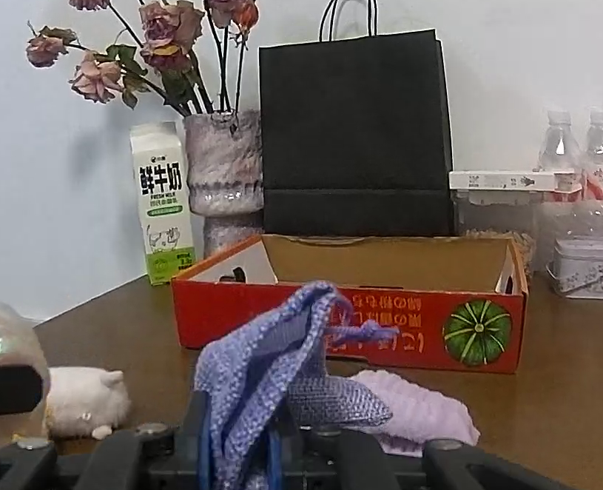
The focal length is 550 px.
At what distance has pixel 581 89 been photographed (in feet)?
2.257

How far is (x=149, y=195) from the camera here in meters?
0.764

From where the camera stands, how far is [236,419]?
113 mm

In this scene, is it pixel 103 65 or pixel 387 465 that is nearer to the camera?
pixel 387 465

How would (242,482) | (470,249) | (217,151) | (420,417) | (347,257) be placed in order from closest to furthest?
(242,482), (420,417), (470,249), (347,257), (217,151)

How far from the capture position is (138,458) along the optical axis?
0.082 metres

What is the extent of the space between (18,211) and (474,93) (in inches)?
37.14

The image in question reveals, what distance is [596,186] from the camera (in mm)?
660

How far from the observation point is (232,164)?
0.763 m

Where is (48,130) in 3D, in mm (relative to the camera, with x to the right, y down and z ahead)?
(-508, -239, 1018)

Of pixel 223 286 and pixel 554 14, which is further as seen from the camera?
pixel 554 14

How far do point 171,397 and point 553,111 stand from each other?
1.977ft

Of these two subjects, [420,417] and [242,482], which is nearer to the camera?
[242,482]

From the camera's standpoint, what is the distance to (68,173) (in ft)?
3.344

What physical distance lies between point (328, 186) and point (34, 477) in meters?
0.674

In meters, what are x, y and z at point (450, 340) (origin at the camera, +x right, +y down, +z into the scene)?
(0.126, 0.079, 0.447)

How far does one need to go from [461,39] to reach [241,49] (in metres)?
0.339

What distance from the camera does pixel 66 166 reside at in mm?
1018

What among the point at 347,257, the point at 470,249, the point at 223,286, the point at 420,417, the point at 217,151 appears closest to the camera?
the point at 420,417

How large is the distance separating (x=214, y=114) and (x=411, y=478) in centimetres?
70.8

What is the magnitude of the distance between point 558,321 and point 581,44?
1.323ft

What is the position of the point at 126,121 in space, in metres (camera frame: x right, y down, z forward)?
(-0.315, -0.228, 0.949)

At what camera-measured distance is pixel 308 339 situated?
124 millimetres
